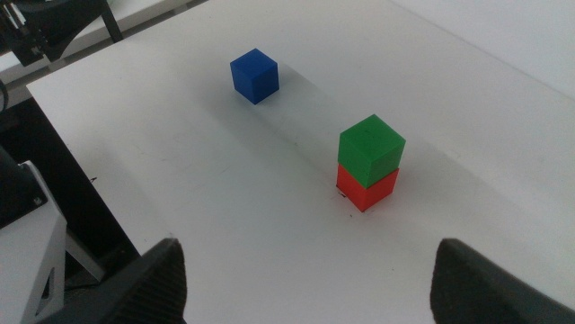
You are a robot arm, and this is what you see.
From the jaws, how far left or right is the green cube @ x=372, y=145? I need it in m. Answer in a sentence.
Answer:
It's 0.080 meters right.
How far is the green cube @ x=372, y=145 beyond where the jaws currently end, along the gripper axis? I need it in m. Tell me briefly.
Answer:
0.304 meters from the fingertips.
